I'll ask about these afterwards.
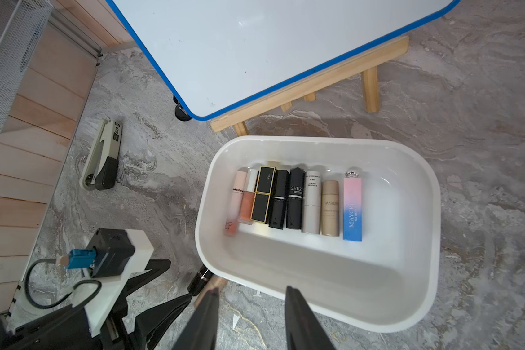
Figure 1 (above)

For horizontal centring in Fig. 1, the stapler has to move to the right.
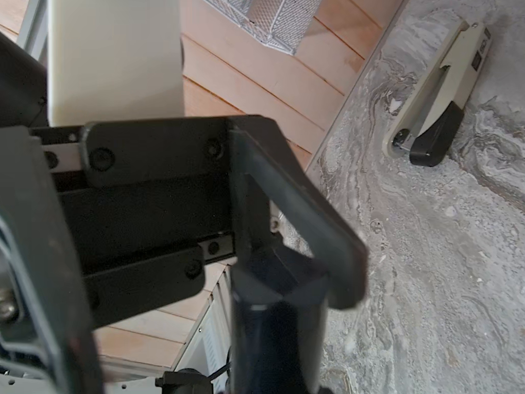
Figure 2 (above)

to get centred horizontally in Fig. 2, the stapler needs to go left.
